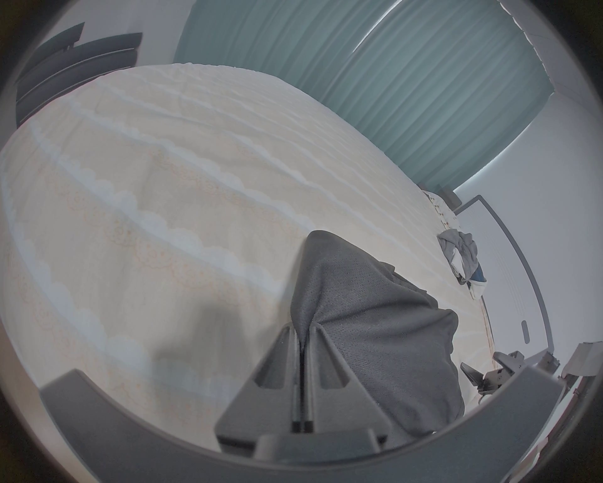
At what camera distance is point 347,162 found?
0.367 m

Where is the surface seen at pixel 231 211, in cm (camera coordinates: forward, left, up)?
(12.8, 5.7, 2.5)

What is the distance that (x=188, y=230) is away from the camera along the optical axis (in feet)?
0.328

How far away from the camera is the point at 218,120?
18.5 centimetres

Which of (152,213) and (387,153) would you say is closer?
(152,213)

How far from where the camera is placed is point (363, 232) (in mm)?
231

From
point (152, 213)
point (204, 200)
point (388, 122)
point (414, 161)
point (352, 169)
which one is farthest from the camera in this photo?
point (414, 161)

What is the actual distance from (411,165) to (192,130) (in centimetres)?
185.2

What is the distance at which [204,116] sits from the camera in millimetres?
175

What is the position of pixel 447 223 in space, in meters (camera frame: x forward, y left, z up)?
(0.943, -1.086, 0.136)

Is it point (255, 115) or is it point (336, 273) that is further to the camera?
point (255, 115)

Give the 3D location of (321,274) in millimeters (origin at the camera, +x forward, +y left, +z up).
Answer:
(122, -16, -25)

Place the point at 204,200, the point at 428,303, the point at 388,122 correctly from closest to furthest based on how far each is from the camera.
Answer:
the point at 204,200 → the point at 428,303 → the point at 388,122

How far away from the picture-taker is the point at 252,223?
134 mm

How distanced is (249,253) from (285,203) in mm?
75

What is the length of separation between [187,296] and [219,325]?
0.026 meters

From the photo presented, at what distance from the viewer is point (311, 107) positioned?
0.594 meters

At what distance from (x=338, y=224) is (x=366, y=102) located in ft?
4.961

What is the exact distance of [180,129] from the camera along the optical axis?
0.139 meters

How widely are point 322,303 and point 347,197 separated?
19.7cm

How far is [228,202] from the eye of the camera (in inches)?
5.14

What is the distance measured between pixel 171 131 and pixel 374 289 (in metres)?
0.271

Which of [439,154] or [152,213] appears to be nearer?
[152,213]
